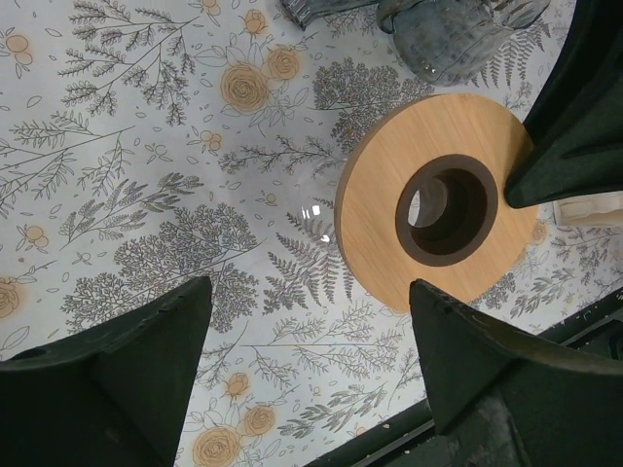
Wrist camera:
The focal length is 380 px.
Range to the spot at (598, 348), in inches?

18.5 inches.

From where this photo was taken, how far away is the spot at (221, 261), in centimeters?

31.3 centimeters.

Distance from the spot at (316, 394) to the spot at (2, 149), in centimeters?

31.2 centimeters.

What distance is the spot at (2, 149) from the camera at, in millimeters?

259 millimeters.

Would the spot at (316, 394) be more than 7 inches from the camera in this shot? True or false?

True.

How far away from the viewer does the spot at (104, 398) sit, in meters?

0.074 meters.

